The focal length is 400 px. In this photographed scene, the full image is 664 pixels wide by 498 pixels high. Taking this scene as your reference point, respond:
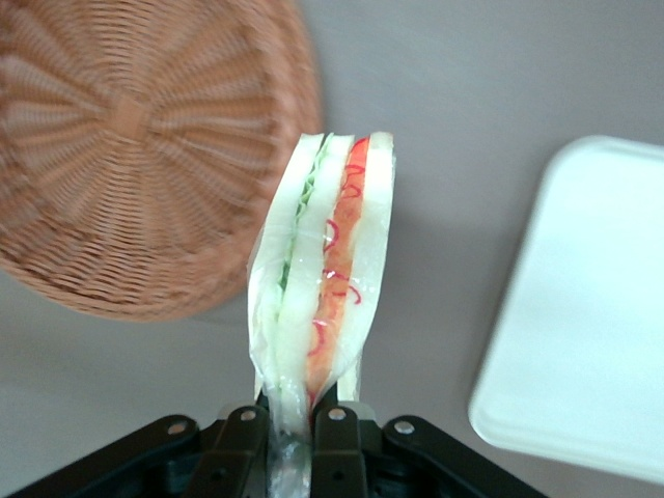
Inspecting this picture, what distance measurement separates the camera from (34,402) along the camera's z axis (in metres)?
0.405

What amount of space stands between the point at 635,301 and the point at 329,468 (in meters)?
0.333

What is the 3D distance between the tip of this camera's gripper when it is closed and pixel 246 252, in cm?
14.8

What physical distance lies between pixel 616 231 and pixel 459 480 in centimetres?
29.4

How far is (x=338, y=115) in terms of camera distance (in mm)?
302

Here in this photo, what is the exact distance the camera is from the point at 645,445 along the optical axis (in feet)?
1.157

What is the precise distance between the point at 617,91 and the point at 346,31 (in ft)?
0.641

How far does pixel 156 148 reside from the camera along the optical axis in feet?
1.008

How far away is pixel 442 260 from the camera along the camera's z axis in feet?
1.069

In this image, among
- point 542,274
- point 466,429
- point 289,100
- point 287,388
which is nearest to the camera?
point 287,388

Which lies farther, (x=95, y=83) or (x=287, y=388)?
(x=95, y=83)

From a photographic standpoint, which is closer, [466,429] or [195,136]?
[195,136]

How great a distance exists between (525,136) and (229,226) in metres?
0.232

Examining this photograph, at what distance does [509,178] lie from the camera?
30.3 centimetres

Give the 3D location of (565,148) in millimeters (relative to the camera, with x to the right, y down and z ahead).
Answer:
(170, -78, 293)

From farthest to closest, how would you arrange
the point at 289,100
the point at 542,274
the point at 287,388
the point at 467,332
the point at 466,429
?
the point at 466,429, the point at 467,332, the point at 542,274, the point at 289,100, the point at 287,388

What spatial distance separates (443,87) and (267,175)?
143 mm

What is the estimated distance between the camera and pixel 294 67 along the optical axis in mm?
239

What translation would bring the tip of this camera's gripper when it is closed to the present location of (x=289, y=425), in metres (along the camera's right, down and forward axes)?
(-0.003, 0.005, -0.028)

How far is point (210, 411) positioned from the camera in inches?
15.29

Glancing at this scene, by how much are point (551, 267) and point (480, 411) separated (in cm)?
14.2

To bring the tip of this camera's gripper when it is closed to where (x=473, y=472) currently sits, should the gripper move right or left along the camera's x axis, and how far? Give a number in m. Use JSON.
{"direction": "right", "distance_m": 0.044}

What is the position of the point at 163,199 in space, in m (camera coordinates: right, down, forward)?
(-0.136, -0.044, 0.319)

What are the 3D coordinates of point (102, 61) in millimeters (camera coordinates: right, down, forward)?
(-171, -141, 293)

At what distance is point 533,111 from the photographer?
289 mm

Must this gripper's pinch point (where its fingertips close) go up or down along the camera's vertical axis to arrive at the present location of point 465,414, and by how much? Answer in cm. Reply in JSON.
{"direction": "down", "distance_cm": 9.3}

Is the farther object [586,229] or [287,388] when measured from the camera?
[586,229]
